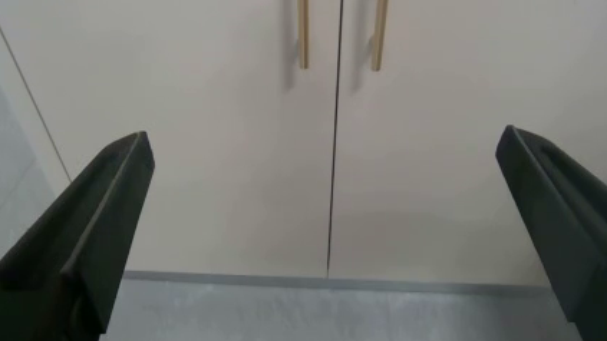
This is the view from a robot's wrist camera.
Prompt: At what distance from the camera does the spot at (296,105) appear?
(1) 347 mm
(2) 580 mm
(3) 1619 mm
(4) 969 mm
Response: 2

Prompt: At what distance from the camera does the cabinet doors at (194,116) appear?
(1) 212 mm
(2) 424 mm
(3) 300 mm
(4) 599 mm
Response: 4

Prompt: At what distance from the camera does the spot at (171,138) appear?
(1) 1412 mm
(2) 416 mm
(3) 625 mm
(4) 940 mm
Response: 3

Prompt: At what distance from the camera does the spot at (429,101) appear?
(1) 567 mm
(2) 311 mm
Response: 1

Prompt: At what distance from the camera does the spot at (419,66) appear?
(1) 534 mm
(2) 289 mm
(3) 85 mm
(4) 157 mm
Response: 1

